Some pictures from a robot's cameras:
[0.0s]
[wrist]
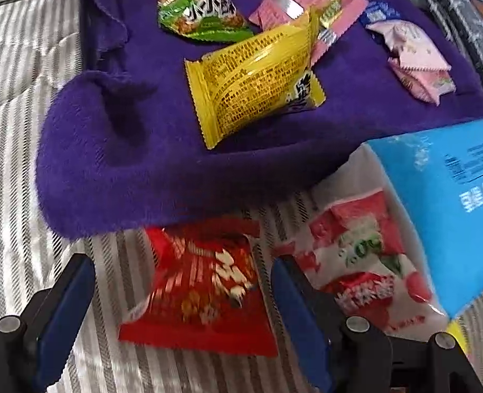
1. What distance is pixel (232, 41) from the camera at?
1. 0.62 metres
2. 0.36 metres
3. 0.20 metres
3
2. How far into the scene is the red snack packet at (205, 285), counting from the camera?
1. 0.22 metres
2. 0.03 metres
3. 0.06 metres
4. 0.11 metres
4
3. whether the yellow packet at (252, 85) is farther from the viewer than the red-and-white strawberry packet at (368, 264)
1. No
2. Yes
2
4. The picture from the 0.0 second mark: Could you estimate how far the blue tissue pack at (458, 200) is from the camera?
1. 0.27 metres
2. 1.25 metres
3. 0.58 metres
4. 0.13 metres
4
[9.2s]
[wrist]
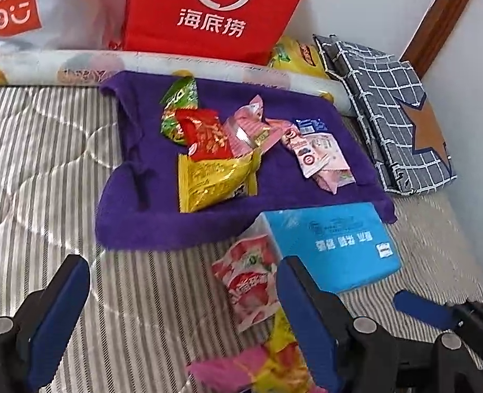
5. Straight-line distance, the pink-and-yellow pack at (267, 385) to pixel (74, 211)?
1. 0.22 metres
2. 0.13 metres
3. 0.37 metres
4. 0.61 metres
1
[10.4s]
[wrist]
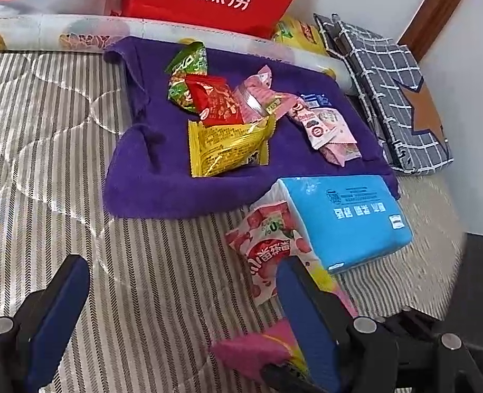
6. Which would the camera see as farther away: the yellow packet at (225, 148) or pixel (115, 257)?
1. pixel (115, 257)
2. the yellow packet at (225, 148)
2
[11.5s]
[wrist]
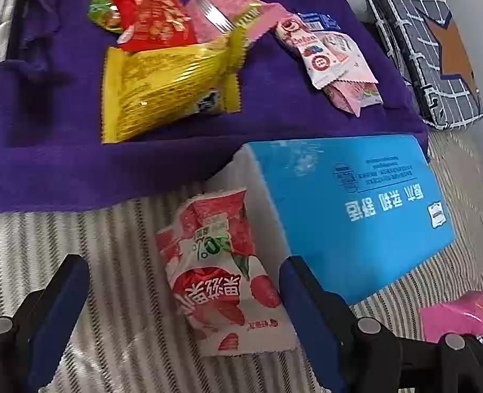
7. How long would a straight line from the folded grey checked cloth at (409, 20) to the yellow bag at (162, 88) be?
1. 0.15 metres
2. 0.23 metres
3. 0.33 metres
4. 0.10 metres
3
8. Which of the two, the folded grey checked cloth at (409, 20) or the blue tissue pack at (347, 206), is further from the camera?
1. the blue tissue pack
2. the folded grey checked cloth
2
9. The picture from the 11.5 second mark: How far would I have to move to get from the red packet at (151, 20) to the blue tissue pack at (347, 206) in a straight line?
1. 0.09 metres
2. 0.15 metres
2
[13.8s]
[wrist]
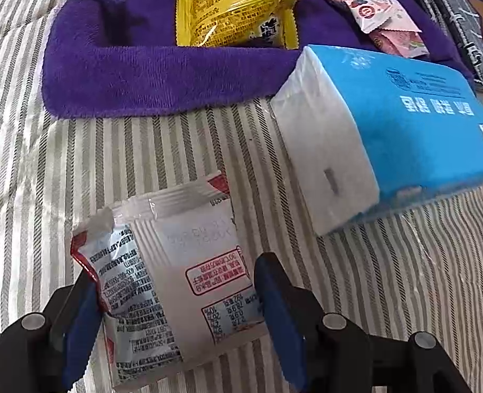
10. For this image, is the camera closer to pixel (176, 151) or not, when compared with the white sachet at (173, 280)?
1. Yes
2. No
2
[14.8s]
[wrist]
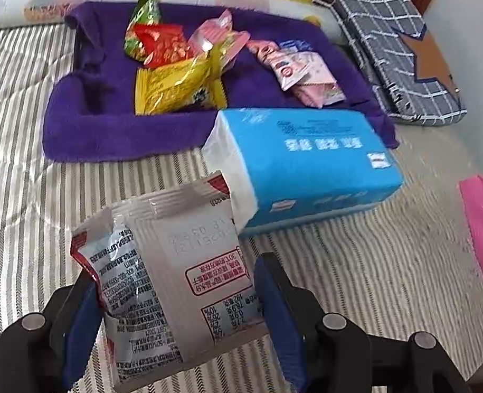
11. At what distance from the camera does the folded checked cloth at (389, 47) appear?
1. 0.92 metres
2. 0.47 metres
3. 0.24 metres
2
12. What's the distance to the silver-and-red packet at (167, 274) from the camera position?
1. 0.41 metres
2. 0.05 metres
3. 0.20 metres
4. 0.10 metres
4
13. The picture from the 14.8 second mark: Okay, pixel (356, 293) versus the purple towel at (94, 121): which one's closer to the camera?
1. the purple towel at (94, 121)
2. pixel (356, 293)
1
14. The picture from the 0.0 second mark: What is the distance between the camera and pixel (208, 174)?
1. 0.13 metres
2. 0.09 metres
1
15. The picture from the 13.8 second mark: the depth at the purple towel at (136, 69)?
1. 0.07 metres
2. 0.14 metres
2
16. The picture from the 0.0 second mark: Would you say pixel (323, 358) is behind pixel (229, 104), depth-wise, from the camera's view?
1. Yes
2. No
2
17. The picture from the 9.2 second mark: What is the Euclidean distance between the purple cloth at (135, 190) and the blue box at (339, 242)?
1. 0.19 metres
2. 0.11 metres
1
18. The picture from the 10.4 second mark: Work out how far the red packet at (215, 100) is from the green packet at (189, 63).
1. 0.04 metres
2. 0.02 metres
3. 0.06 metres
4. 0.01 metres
3
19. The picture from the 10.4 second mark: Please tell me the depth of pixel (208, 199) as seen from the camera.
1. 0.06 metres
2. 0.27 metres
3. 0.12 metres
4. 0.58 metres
2
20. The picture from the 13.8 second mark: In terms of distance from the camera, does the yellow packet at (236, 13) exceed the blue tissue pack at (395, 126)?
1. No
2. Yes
2
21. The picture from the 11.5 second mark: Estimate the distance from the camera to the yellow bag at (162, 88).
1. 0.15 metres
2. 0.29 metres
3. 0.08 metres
1
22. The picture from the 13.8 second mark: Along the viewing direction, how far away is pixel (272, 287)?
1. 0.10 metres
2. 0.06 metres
1
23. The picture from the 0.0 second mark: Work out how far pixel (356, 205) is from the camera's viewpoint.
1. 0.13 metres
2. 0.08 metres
1
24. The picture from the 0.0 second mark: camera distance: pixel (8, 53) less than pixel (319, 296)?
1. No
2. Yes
1
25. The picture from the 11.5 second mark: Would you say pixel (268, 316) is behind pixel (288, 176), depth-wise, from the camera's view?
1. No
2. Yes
1
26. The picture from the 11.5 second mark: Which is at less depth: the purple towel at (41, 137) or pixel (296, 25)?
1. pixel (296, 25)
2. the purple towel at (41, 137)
2
